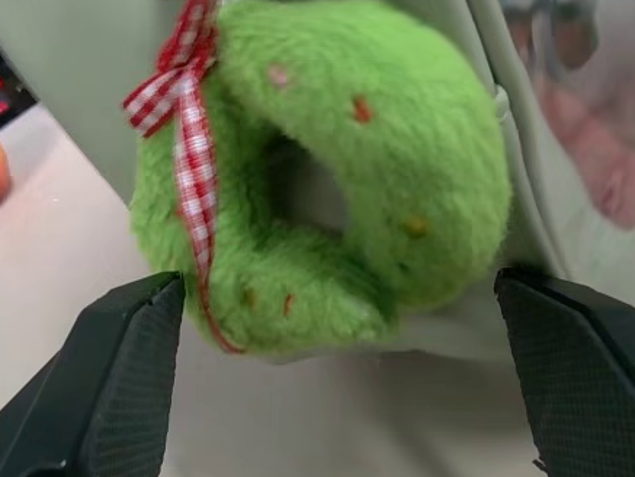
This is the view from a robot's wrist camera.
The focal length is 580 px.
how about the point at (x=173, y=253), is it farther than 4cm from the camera Yes.
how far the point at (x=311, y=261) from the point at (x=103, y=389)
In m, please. About 0.041m, straight-line.
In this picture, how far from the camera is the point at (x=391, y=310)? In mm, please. It's 91mm away.
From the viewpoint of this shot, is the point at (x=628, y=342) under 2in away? No.
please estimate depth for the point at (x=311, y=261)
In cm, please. Maybe 9.5cm.
